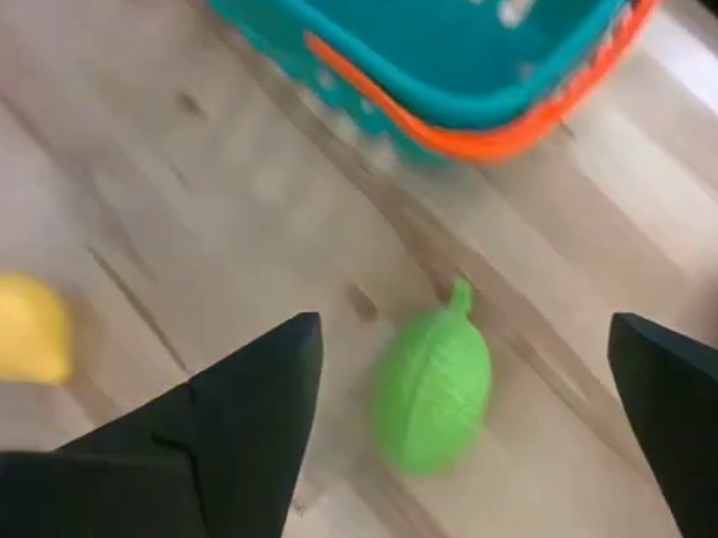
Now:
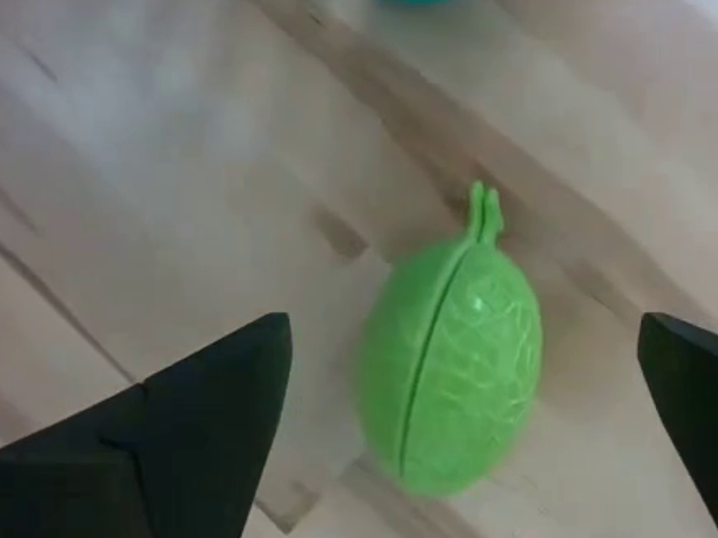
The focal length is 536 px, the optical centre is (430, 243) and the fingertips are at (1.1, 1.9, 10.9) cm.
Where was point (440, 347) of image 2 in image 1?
[431, 370]
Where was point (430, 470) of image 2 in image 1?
[417, 450]
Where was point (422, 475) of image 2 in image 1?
[413, 452]
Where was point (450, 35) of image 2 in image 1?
[451, 190]
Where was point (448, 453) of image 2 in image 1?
[429, 439]
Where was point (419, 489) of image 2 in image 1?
[410, 464]
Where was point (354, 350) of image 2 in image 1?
[366, 383]
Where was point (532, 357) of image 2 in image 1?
[485, 386]
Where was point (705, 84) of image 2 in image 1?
[604, 235]
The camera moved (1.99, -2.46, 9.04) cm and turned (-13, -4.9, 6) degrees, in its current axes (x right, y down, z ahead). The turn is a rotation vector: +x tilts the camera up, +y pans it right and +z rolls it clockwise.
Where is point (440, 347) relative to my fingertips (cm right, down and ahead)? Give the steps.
Match in image 1: (431, 370)
Lens distortion: small
Without the rotation = (431, 370) rotated by (13, 4.9, -6) degrees = (483, 243)
Parallax in y = 243 - 347 = -104 px
Pixels from centre = 243 - 243 = 0 px
Depth = (focal length * move down - pixels from centre * move ahead) / parallax = (536 * (-2.46) - 0 * 9.04) / (-104) = (-1318.56 - 0) / (-104) = -1318.56 / (-104) = 12.7 cm
Right of the camera = (x - centre x) * depth / focal length = (440 - 430) * 12.7 / 536 = 0.2 cm
Down from the camera = (y - centre y) * depth / focal length = (347 - 243) * 12.7 / 536 = 2.5 cm
Offset = (right, down, depth) - fingertips = (0.2, 2.5, 12.7) - (1.1, 1.9, 10.9) = (-0.9, 0.6, 1.8) cm
If I closed now, would that point be between the fingertips? maybe
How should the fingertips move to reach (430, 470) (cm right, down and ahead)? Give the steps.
Match in image 1: (417, 450)
Lens distortion: small
Without the rotation = (417, 450) rotated by (13, 4.9, -6) degrees = (477, 318)
Parallax in y = 318 - 470 = -152 px
Pixels from centre = 318 - 243 = 75 px
Depth = (focal length * move down - pixels from centre * move ahead) / parallax = (536 * (-2.46) - 75 * 9.04) / (-152) = (-1318.56 - 678) / (-152) = -1996.56 / (-152) = 13.1 cm
Right of the camera = (x - centre x) * depth / focal length = (430 - 430) * 13.1 / 536 = 0.0 cm
Down from the camera = (y - centre y) * depth / focal length = (470 - 243) * 13.1 / 536 = 5.5 cm
Offset = (right, down, depth) - fingertips = (0.0, 5.5, 13.1) - (1.1, 1.9, 10.9) = (-1.1, 3.6, 2.2) cm
If I closed now, would that point be between the fingertips? no
